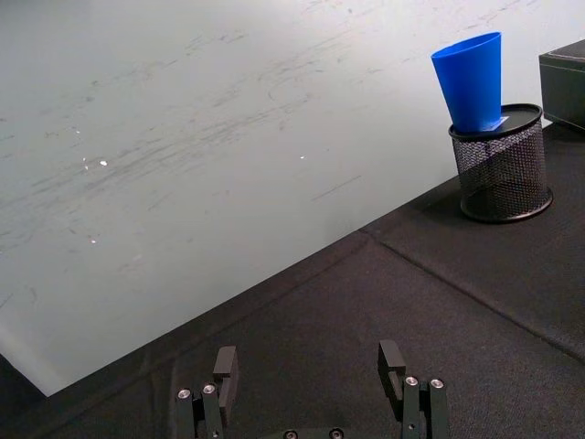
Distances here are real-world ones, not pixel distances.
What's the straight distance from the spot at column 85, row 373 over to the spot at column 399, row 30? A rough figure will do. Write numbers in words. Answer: ninety centimetres
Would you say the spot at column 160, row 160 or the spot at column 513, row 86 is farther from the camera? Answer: the spot at column 513, row 86
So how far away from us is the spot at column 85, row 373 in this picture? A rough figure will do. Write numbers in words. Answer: seventy centimetres
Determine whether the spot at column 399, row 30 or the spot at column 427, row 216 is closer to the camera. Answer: the spot at column 427, row 216
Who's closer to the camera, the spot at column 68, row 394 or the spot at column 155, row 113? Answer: the spot at column 68, row 394
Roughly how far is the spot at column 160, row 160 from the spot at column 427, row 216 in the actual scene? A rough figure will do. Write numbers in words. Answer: forty-five centimetres
